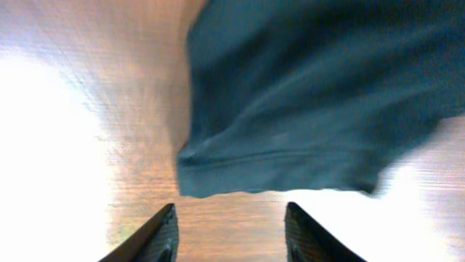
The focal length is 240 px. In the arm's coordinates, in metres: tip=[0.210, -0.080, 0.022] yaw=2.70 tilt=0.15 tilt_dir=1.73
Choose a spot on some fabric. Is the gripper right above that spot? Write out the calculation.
Fabric: pixel (328, 77)
Spot straight below the gripper: (225, 157)
Error right in the picture ≈ 0.047 m
Error up in the picture ≈ 0.043 m
Picture right, in the arm's axes = (cos(yaw), sin(yaw)) = (cos(2.70), sin(2.70)) = (-0.904, 0.427)
Picture up, in the arm's axes = (-sin(yaw), cos(yaw)) = (-0.427, -0.904)
Move = error right · picture right + error up · picture up = 0.047 · (-0.904, 0.427) + 0.043 · (-0.427, -0.904) = (-0.061, -0.019) m
New position = tip + move = (0.210, -0.080) + (-0.061, -0.019) = (0.149, -0.099) m
Length of the move = √((-0.061)² + (-0.019)²) = 0.064 m
Lined up (within 0.02 m)? 0.064 ≥ 0.02, so no
